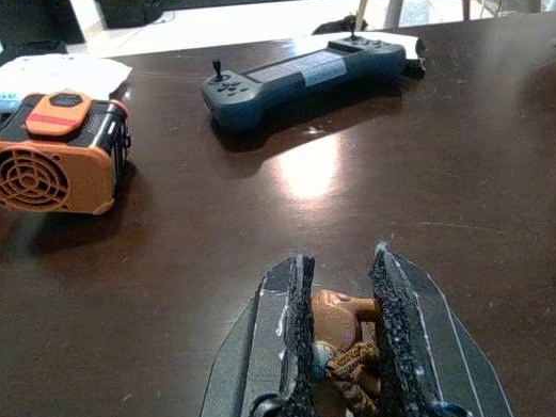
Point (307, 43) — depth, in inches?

20.0 in

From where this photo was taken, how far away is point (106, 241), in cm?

27.5 cm

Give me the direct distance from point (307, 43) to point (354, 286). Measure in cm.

36.8 cm

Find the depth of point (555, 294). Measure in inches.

8.4 in

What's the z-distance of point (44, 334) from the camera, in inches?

8.7 in

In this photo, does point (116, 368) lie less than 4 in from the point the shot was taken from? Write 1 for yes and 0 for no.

0

